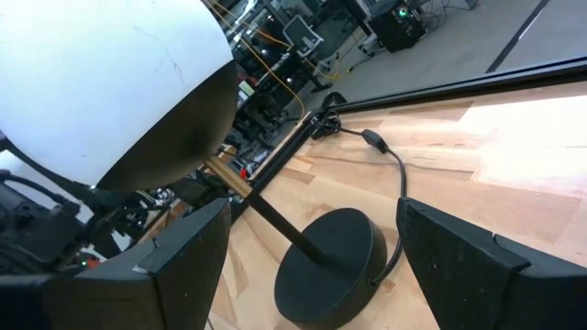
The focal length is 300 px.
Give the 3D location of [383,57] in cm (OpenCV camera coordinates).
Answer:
(121.9, -145.0, 397.0)

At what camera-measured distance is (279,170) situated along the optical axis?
2.640ft

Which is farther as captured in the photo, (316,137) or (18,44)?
(316,137)

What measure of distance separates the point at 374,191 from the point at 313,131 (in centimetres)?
39.3

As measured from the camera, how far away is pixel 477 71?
2.11 m

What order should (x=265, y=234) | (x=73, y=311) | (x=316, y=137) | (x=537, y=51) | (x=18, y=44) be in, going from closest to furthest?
(x=73, y=311)
(x=18, y=44)
(x=265, y=234)
(x=316, y=137)
(x=537, y=51)

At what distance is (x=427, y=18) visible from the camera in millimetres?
3688

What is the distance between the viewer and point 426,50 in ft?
10.14

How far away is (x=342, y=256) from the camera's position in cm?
33.4

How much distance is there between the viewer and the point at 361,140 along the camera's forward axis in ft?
1.83

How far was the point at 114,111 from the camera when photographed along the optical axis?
0.694 ft

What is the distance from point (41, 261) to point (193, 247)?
370 mm

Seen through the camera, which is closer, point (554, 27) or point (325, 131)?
point (325, 131)

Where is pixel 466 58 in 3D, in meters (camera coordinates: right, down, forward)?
(1.387, -0.860, 2.361)

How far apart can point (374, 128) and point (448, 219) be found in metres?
0.48

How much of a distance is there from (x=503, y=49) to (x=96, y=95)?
2.59m

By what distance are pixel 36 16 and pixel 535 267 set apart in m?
0.28

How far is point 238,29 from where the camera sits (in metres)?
4.01

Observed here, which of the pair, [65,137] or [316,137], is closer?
[65,137]

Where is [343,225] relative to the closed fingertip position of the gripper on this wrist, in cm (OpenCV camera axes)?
(5.3, 5.5, 26.3)

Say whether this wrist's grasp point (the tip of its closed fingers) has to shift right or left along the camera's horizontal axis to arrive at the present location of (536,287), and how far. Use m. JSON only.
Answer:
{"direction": "right", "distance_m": 0.038}

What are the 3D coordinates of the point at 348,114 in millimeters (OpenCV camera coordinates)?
(131, -122, 704)

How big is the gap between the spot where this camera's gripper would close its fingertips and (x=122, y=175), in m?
0.20

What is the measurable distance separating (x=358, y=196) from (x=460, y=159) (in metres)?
0.15

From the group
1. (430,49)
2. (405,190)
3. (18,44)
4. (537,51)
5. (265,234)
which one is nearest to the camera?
(18,44)

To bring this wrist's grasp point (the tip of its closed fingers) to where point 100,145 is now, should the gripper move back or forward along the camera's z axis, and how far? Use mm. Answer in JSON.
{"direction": "forward", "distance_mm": 109}

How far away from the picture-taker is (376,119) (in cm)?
57.1
